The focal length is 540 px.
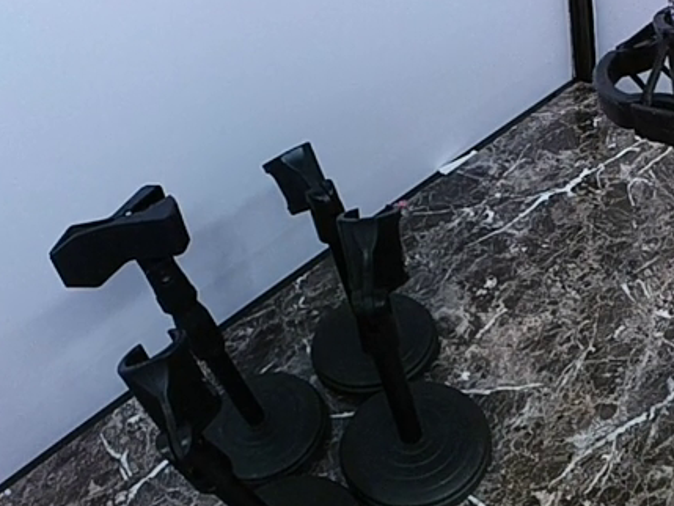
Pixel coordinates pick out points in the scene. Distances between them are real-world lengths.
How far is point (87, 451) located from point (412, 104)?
522mm

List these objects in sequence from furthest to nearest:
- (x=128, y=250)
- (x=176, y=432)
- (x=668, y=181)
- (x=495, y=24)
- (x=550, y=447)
(x=495, y=24), (x=668, y=181), (x=550, y=447), (x=128, y=250), (x=176, y=432)

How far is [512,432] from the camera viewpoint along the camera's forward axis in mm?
366

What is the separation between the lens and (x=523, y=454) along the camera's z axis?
13.79 inches

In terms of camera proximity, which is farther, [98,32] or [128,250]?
[98,32]

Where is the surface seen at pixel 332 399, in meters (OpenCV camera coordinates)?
(-0.004, 0.122, 0.437)

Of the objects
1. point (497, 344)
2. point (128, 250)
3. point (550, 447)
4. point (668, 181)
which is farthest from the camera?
point (668, 181)

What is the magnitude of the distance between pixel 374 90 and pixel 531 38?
31.1cm

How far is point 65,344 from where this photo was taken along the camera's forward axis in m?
0.469

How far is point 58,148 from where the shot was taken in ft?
1.342

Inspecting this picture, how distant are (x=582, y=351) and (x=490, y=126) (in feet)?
1.378

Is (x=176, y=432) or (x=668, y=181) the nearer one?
(x=176, y=432)

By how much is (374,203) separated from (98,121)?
33.9 cm

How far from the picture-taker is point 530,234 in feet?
1.736

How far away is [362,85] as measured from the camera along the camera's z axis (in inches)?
22.65

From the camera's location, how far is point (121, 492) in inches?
16.16

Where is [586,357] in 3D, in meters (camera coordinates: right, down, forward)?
(0.200, 0.083, 0.396)

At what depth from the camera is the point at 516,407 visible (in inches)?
15.02

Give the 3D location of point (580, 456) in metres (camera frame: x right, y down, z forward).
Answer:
(0.171, 0.142, 0.334)

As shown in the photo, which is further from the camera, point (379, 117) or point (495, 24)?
point (495, 24)

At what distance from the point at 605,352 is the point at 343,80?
14.75 inches

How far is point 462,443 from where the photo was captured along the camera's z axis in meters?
0.352

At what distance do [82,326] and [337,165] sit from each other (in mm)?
318
